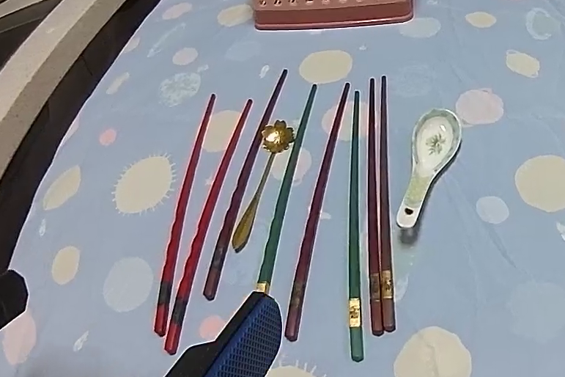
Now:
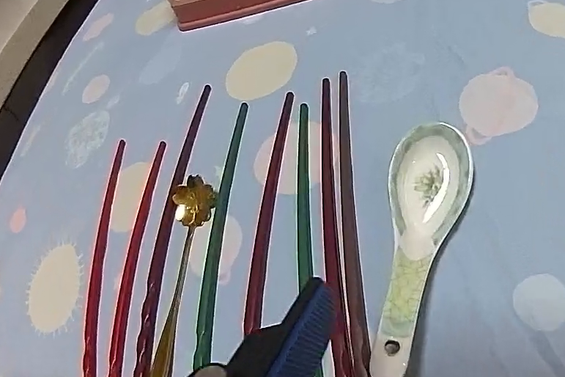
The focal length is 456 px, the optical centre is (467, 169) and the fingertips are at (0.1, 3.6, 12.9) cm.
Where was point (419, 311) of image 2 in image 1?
[421, 205]
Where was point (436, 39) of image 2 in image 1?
[445, 65]
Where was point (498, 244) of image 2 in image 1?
[470, 178]
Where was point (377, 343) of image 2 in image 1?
[399, 212]
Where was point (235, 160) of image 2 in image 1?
[308, 117]
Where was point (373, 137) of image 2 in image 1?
[401, 114]
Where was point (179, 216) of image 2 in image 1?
[265, 144]
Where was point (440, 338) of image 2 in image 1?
[431, 220]
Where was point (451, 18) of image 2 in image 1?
[456, 54]
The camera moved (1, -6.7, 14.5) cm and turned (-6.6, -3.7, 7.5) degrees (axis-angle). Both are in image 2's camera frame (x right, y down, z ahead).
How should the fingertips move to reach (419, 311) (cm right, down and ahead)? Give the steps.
In image 1: (421, 205)
Lens distortion: small
Corrected for the turn = (421, 205) rotated by (6.6, 3.7, -7.5) degrees = (452, 156)
Disparity in y = 156 − 311 = -155 px
Pixels from centre = 156 − 169 = -13 px
Depth = (focal length × move down − pixels from centre × move ahead) / disparity = (456 × (-6.7) − (-13) × 14.5) / (-155) = (-3055.2 − (-188.5)) / (-155) = -2866.7 / (-155) = 18.5 cm
Right of the camera ≈ -2.0 cm
Down from the camera ≈ 6.0 cm
From the fingertips = (right, down, depth) − fingertips = (-2.0, 6.0, 18.5) − (0.1, 3.6, 12.9) = (-2.1, 2.4, 5.6) cm
Between the fingers? no
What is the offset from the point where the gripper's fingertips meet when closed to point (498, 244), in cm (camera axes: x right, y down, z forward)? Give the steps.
In image 1: (470, 178)
Lens distortion: small
Corrected for the turn = (470, 178) rotated by (6.6, 3.7, -7.5) degrees = (497, 123)
Disparity in y = 123 − 244 = -121 px
Pixels from centre = 123 − 169 = -46 px
Depth = (focal length × move down − pixels from centre × move ahead) / disparity = (456 × (-6.7) − (-46) × 14.5) / (-121) = (-3055.2 − (-667)) / (-121) = -2388.2 / (-121) = 19.7 cm
Right of the camera = (x − centre x) × depth / focal length = (498 − 467) × 19.7 / 456 = 1.3 cm
Down from the camera = (y − centre y) × depth / focal length = (244 − 169) × 19.7 / 456 = 3.2 cm
From the fingertips = (right, down, depth) − fingertips = (1.3, 3.2, 19.7) − (0.1, 3.6, 12.9) = (1.2, -0.4, 6.8) cm
Between the fingers? no
